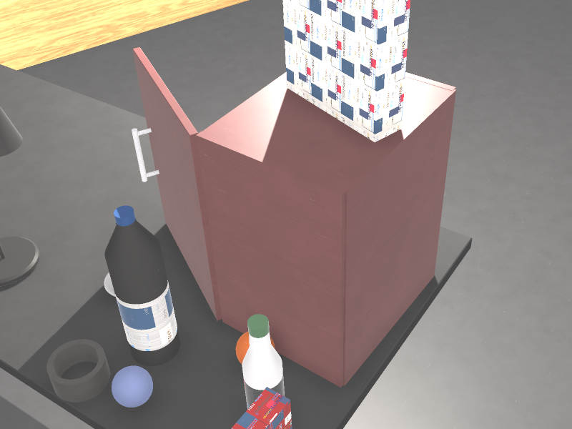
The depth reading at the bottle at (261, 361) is 3.5 feet.
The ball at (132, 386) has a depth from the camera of 3.9 feet.
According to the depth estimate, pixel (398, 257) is 4.0 feet from the camera.
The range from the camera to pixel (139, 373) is 4.0 feet.
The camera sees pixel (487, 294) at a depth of 8.3 feet.
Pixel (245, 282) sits 4.1 feet from the camera.
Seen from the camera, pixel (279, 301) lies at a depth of 4.0 feet.
